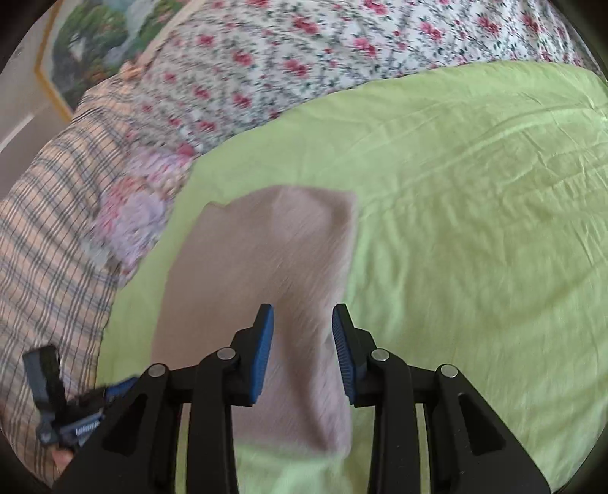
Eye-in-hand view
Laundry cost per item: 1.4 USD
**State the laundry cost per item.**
1.4 USD

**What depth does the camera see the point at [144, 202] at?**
55.0 centimetres.

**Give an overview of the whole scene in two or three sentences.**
A black gripper with blue inner edges points toward a brownish-pink piece of cloth spread on a wrinkled light green sheet. Floral fabric lies along the far side, and checked fabric is on the left. Part of a framed picture with green and blue tones is visible in the upper left corner.

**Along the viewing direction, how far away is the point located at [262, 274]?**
21.2 centimetres.

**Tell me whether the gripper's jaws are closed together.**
No, they are apart.

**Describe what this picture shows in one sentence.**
A two-jawed gripper is held over a brownish-pink cloth lying on a light green sheet, with patterned fabrics around it.

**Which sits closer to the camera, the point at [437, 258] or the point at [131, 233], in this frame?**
The point at [437, 258].

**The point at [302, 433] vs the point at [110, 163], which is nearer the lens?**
The point at [302, 433].

